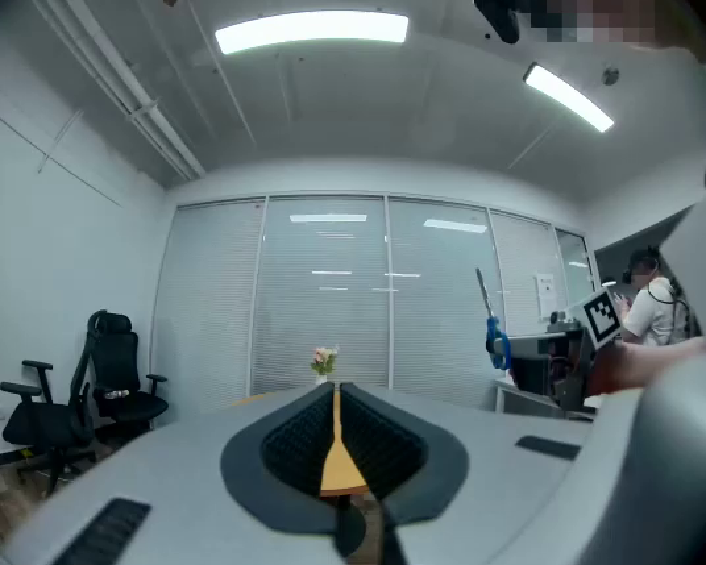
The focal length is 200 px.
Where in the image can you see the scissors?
493,331
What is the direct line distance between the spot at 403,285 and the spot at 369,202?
about 0.8 meters
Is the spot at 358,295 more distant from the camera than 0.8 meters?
yes
